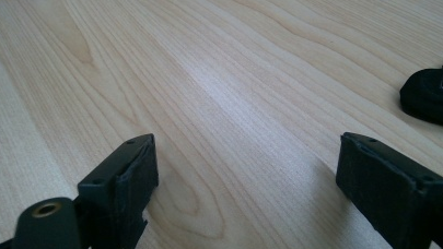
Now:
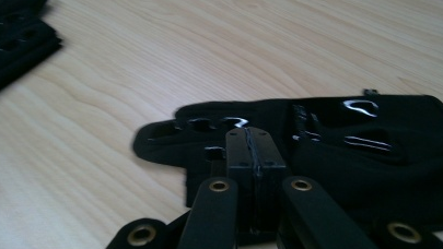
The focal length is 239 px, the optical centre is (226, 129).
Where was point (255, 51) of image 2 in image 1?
out of view
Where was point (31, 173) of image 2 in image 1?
[264, 109]
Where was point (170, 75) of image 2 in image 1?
[404, 20]
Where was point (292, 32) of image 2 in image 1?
out of view
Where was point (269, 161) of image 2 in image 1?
on the gripper
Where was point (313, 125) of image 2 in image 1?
out of view
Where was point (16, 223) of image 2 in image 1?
[267, 167]
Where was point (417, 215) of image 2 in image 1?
out of view
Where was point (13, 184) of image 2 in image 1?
[247, 118]
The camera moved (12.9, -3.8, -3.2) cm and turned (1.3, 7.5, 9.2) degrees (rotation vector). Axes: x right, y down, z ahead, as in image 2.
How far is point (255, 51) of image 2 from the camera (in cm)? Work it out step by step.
Same point in image 1: out of view, so can't triangulate
Depth ≈ 21.8 cm
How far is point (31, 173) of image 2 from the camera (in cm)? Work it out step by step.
Same point in image 1: (264, 109)
Lens distortion: small
Without the rotation = (264, 109) rotated by (-1.3, -7.5, -9.2) degrees = (229, 111)
Disparity in x = 229 - 31 = 198 px
Pixels from centre = 229 - 226 = 3 px
Depth = (focal length * move right - pixels from centre * move ahead) / disparity = (239 * 12.9 - 3 * (-3.2)) / 198 = (3083.1 - (-9.6)) / 198 = 3092.7 / 198 = 15.6 cm
